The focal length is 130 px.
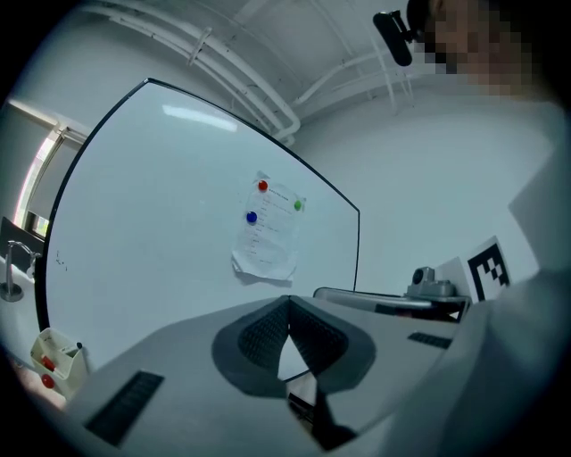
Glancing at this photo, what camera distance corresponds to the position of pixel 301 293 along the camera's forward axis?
1.449 feet

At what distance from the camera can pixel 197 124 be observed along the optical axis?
0.900 ft

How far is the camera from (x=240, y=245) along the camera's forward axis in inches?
12.72

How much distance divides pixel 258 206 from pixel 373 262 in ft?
2.939

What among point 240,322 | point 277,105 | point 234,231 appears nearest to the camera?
point 240,322

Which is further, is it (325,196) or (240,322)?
(325,196)

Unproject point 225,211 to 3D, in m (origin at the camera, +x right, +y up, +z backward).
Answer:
(-0.151, 0.045, -0.314)

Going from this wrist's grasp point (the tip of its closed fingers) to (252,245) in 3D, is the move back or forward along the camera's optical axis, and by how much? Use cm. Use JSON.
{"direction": "forward", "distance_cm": 23.5}

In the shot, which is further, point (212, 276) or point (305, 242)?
point (305, 242)

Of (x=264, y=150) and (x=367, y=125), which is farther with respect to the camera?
(x=367, y=125)

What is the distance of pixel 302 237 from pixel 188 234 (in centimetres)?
34.3

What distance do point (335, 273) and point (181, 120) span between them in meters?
0.788

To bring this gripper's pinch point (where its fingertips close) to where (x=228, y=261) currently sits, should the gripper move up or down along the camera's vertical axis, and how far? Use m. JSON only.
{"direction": "down", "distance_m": 0.024}

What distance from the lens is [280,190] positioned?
1.413ft

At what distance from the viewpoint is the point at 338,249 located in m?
0.619

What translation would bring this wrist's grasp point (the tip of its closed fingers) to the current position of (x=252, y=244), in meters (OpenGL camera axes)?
(-0.097, 0.014, -0.234)

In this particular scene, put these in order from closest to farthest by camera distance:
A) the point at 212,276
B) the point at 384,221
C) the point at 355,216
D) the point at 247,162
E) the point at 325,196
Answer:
the point at 212,276, the point at 247,162, the point at 325,196, the point at 355,216, the point at 384,221

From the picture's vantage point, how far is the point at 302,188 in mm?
501

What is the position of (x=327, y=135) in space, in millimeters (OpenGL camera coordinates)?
(536, 1216, -1494)

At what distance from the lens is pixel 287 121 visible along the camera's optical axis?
52.63 inches

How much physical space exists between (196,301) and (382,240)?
1.086 m

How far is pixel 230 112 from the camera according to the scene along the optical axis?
33.9 centimetres

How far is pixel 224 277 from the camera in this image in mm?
296

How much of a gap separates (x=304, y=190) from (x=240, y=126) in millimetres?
319

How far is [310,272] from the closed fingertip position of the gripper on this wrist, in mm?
393

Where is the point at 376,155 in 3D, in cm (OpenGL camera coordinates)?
(86.3, 70.2, -105.0)

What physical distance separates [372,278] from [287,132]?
165.3 centimetres
